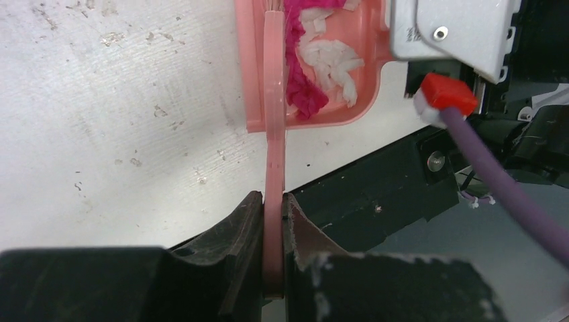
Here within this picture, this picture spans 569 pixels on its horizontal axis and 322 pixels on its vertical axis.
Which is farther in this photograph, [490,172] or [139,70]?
[139,70]

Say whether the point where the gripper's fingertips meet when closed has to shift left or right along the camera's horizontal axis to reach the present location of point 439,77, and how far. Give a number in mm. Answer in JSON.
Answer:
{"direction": "right", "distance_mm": 73}

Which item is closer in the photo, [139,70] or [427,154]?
[139,70]

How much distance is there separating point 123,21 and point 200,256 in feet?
0.955

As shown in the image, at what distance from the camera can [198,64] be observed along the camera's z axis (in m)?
0.301

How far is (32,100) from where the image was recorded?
27.0 cm

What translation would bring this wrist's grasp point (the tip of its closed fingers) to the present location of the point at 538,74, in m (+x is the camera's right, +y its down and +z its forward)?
(0.150, -0.068, 0.013)

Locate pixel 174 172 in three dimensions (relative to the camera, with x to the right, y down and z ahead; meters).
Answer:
(-0.120, 0.009, 0.322)

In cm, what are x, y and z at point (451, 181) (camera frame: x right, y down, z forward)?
(25.2, 2.5, 43.0)

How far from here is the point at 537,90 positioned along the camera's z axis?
0.182 metres

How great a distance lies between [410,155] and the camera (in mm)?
401

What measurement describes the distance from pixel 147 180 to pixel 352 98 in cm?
23.4

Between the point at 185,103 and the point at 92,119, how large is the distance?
91 mm

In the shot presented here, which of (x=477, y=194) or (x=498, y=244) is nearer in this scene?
(x=477, y=194)

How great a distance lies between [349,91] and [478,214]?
1.129 ft

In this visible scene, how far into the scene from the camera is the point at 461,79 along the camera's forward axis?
0.423 ft

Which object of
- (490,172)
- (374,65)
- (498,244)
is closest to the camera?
(490,172)

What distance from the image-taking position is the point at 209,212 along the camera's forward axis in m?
0.345

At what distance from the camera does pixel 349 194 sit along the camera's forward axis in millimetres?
390

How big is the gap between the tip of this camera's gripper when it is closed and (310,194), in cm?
23.0

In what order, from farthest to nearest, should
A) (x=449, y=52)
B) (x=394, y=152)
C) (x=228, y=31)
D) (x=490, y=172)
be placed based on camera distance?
(x=394, y=152) → (x=228, y=31) → (x=449, y=52) → (x=490, y=172)

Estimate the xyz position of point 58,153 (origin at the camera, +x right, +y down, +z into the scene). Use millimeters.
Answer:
(-224, -11, 287)

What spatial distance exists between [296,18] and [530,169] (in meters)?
0.297

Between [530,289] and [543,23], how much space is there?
617 millimetres

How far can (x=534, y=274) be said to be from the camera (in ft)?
1.793

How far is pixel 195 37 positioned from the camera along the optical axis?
294mm

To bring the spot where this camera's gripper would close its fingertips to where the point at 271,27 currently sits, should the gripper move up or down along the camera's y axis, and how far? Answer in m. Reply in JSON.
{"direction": "up", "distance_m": 0.086}
